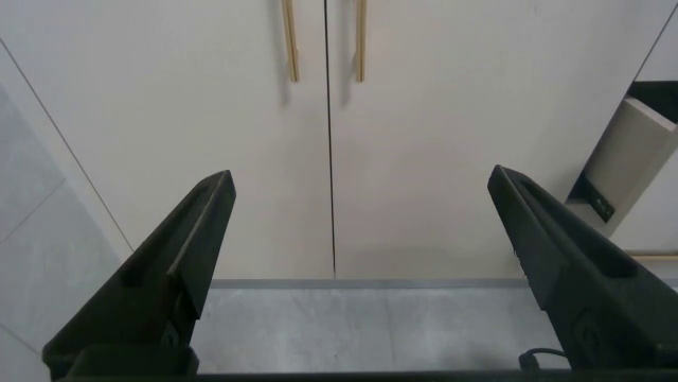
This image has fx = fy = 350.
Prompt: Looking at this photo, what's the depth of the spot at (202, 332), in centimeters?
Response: 76.3 centimeters

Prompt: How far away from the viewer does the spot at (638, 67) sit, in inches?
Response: 17.0 inches

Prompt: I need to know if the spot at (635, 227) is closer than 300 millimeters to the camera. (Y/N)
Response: N

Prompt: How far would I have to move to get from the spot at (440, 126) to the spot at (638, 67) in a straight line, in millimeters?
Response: 249 millimeters

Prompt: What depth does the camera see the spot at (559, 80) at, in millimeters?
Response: 441 millimeters

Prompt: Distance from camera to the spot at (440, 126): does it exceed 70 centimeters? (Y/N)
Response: N

